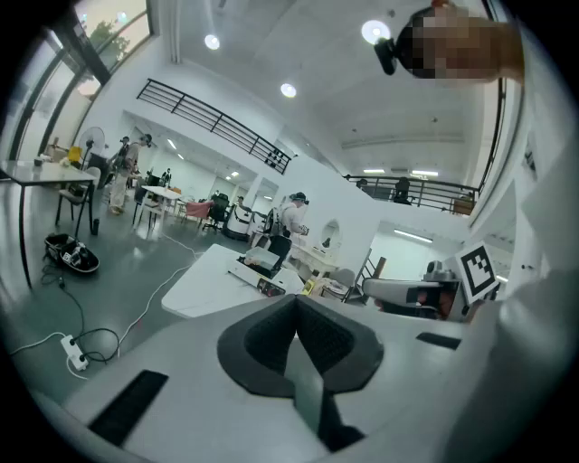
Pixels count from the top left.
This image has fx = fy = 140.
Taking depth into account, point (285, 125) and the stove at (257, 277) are 18.9ft apart.
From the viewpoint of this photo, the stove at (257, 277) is 2.0ft away.
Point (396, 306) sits 0.5ft from the camera.
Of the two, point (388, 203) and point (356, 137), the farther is point (356, 137).
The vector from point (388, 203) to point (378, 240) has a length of 3.9ft.
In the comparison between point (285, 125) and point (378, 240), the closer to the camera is point (378, 240).
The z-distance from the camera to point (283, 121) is 14.2ft.
